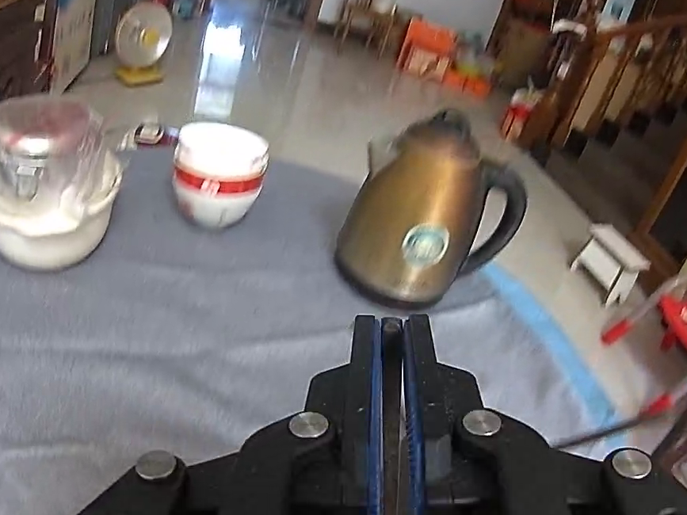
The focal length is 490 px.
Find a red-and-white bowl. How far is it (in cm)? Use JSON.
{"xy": [219, 176], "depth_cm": 54.1}
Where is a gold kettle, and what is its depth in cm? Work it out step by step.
Location: (425, 215)
Edges: (346, 281), (483, 155)
Apparent span = √((483 − 346)² + (281 − 155)²) = 186 px
Real span ≈ 22.2 cm
Depth = focal length × real span ÷ apparent span = 490 × 22.2 ÷ 186 = 58.5 cm
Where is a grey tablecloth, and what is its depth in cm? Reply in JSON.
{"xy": [68, 374], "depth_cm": 35.1}
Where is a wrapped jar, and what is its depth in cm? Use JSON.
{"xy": [44, 200], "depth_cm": 38.7}
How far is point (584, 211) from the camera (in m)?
2.704
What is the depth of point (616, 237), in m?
2.013
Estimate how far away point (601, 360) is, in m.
1.575
